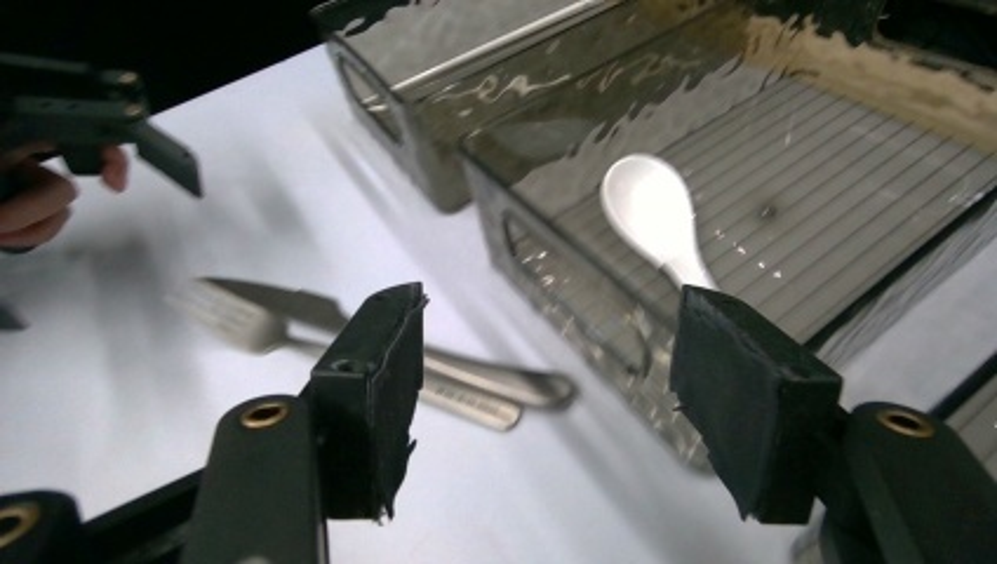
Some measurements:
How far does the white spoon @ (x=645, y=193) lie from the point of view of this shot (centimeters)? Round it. About 26 cm
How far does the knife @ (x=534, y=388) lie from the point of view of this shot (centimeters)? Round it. About 22 cm
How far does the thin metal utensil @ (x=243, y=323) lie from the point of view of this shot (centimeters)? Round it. About 27 cm
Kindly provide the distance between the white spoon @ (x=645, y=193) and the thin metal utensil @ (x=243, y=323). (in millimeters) About 221 mm
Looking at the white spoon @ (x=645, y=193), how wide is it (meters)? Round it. About 0.04 m
